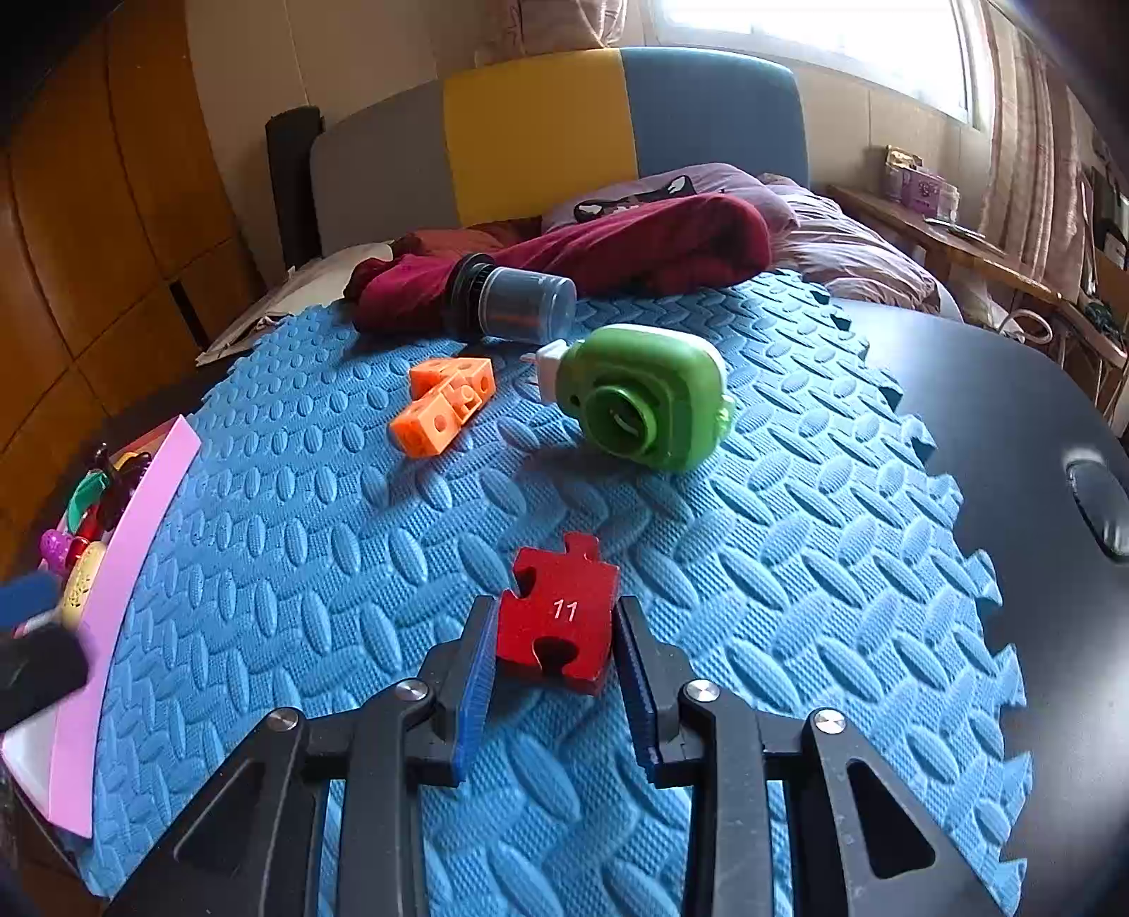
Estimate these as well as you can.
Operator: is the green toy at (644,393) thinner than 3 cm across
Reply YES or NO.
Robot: NO.
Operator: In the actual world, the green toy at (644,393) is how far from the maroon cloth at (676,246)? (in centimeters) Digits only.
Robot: 17.4
